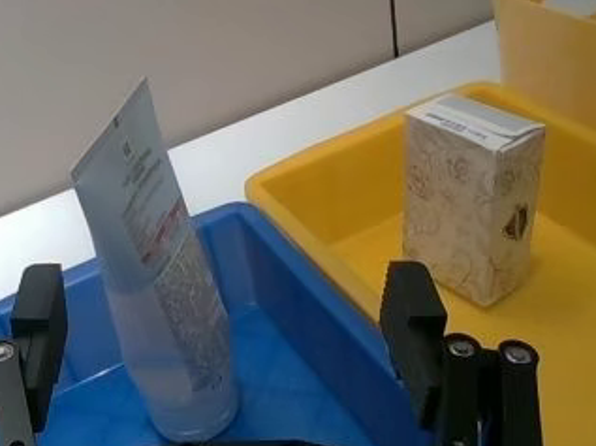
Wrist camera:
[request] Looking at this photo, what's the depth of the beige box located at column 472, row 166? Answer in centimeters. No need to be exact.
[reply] 35
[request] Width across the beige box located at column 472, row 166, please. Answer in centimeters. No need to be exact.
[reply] 6
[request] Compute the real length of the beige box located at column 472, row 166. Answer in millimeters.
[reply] 99
